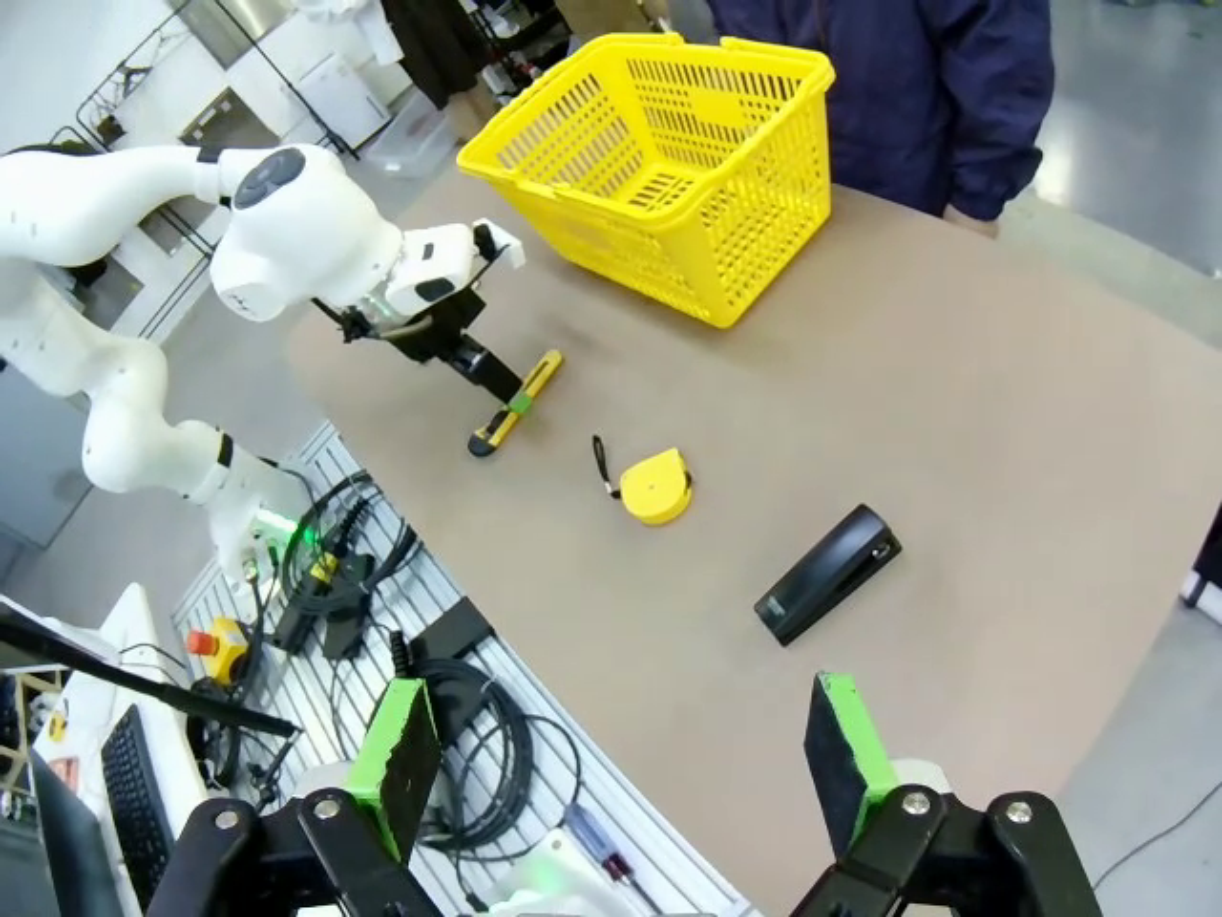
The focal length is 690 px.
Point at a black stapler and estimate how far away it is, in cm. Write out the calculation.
Pixel: (860, 545)
Endpoints: (765, 625), (885, 524)
Apparent span = √((885 - 765)² + (625 - 524)²) = 157 px
Actual span ≈ 11.2 cm
Depth = focal length × actual span / apparent span = 690 × 11.2 / 157 = 49.2 cm
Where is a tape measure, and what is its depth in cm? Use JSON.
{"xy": [655, 488], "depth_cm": 59.3}
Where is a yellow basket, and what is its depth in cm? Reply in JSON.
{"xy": [663, 161], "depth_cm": 83.1}
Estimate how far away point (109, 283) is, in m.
3.249
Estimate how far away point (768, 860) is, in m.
0.428
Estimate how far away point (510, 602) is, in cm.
62.7
